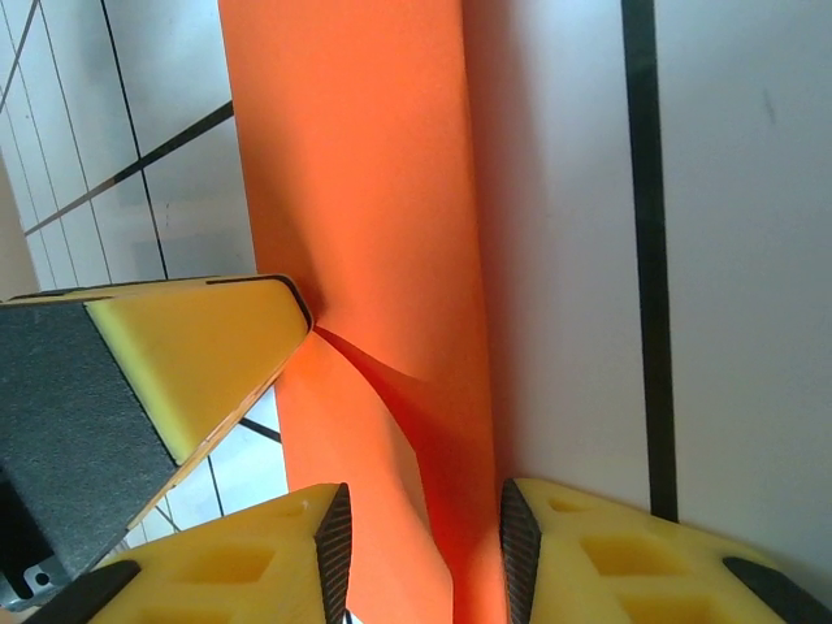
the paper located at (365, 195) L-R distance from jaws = 1.2 centimeters to the left.
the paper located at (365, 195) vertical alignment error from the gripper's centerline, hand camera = 4.8 centimeters up.
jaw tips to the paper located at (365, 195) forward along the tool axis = 3.6 centimeters.
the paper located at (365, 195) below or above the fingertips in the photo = Above.
